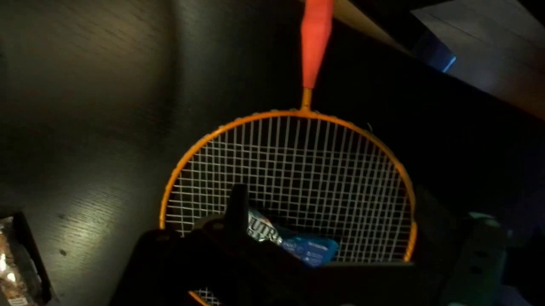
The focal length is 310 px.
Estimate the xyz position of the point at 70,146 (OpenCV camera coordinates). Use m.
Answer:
(-0.216, -0.009, 0.331)

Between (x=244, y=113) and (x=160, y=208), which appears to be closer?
(x=244, y=113)

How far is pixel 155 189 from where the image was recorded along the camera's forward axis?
34.9 cm

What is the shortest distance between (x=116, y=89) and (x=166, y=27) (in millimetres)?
81

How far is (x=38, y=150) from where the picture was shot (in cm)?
33.2

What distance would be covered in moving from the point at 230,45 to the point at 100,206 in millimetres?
233

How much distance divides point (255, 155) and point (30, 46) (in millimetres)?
238

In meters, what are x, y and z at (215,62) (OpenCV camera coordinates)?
(-0.058, -0.090, 0.305)

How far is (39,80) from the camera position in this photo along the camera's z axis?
12.13 inches

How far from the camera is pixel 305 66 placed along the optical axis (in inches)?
11.21

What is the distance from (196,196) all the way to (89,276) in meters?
0.180

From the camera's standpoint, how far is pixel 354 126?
1.015ft

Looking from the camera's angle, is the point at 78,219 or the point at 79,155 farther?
the point at 78,219

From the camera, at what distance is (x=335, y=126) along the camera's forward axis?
1.049 feet

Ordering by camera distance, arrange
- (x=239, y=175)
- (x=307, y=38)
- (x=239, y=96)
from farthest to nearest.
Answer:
(x=239, y=175) → (x=239, y=96) → (x=307, y=38)

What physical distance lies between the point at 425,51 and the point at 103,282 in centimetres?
94.4

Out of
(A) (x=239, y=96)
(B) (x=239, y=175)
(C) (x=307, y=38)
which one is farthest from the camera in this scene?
(B) (x=239, y=175)

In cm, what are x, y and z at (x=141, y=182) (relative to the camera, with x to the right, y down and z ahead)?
(-14.7, 3.0, 34.6)

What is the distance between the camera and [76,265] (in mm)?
382

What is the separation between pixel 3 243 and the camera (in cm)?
34.5

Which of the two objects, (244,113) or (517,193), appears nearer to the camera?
(244,113)

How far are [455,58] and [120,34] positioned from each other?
102.0 cm

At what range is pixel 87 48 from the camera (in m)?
0.299
